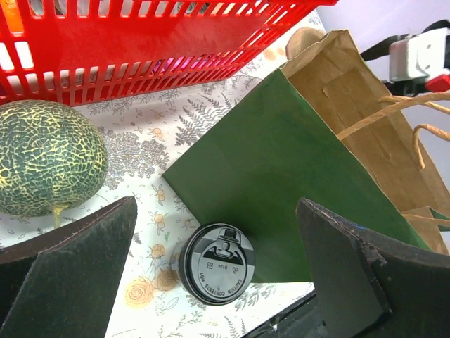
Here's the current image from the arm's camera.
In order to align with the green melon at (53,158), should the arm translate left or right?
From what I can see, left.
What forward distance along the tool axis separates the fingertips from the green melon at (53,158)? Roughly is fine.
8 cm from the fingertips.
